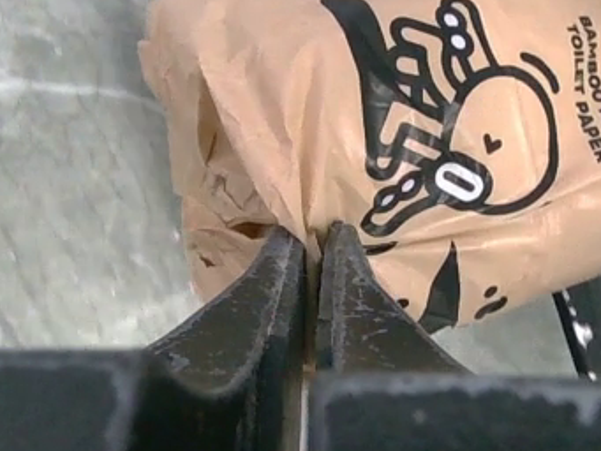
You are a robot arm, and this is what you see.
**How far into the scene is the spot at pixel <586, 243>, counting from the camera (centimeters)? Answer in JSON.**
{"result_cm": 16.6}

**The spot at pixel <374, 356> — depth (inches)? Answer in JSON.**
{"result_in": 3.2}

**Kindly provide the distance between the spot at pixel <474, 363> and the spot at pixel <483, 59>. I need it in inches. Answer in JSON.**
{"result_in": 5.7}

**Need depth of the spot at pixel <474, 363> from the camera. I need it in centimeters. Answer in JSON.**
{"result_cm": 26.6}

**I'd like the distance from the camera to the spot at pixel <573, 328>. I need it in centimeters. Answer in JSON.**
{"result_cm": 27.6}

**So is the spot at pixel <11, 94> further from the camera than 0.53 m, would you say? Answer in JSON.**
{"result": false}

